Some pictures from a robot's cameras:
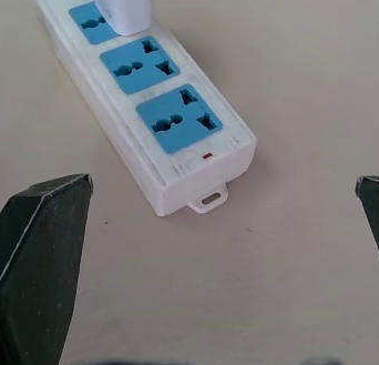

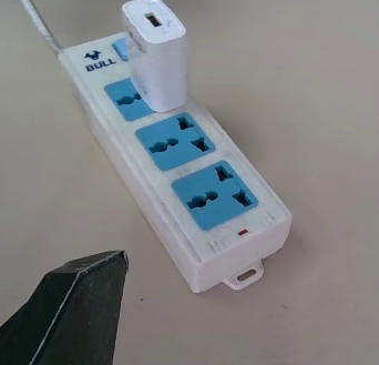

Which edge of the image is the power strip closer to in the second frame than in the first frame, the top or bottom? bottom
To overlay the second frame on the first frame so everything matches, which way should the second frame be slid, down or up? up
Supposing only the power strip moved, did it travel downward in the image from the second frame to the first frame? no
